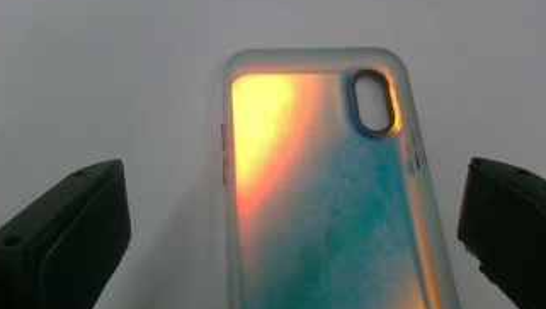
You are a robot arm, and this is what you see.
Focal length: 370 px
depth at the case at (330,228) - 0.135 metres.
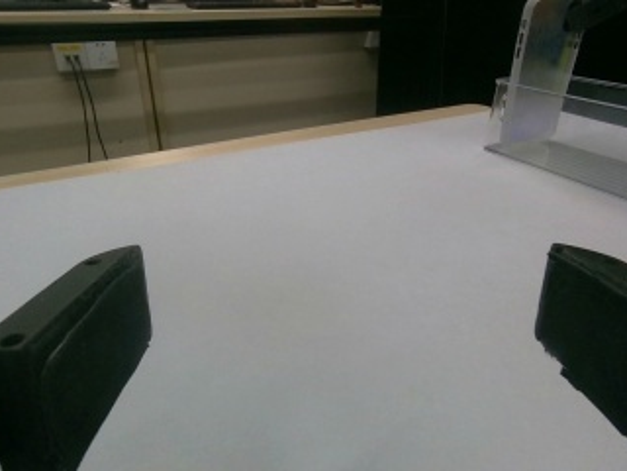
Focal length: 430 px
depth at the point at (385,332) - 0.226 metres.
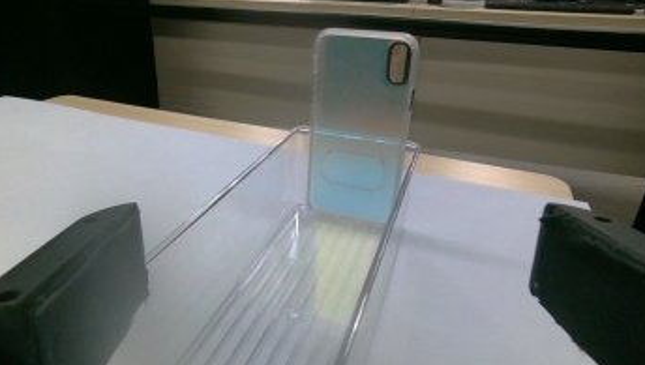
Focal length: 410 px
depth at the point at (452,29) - 1.023 metres.
